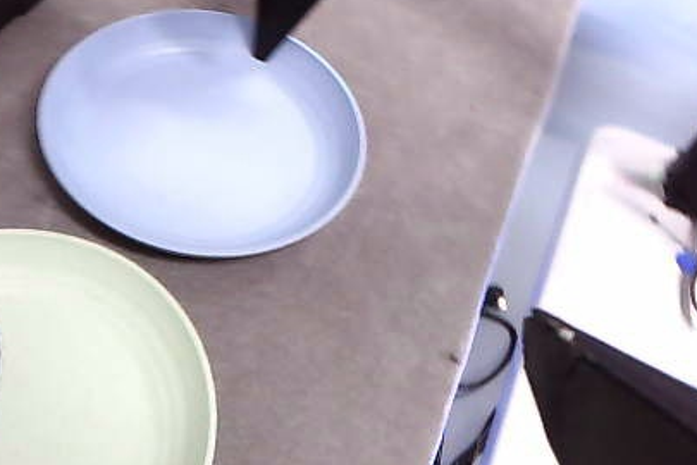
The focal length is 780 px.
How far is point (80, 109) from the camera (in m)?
0.486
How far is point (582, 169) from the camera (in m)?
0.541
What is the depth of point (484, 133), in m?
0.544
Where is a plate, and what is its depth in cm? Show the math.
Location: (205, 150)
Edge pixels: (38, 133), (363, 133)
Apparent size = 363 - 38 = 325 px
Actual size ≈ 20.3 cm
Depth = focal length · actual size / apparent size = 780 · 20.3 / 325 = 48.7 cm
